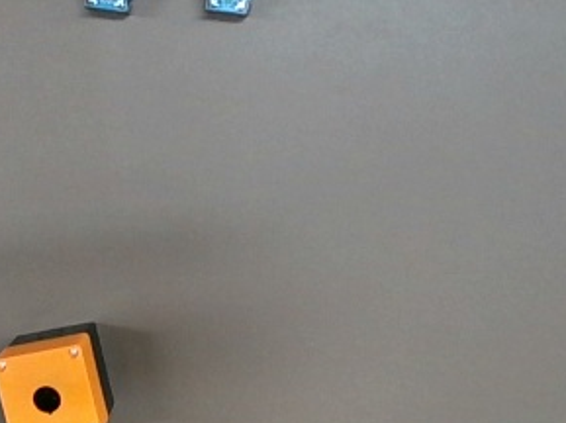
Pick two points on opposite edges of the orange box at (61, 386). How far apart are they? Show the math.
Real size ≈ 8.4 cm
Opposite edges: (0, 401), (107, 376)
Size in pixels = √((107 - 0)² + (401 - 376)²) = 110 px
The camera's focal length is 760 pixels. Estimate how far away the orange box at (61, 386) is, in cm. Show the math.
Depth = focal length · real size / size in pixels = 760 · 8.4 / 110 = 58.0 cm
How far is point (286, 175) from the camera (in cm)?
62.1
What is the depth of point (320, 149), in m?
0.62
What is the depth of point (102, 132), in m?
0.62
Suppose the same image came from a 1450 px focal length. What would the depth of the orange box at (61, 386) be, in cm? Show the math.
Depth = focal length · real size / size in pixels = 1450 · 8.4 / 110 = 110.7 cm
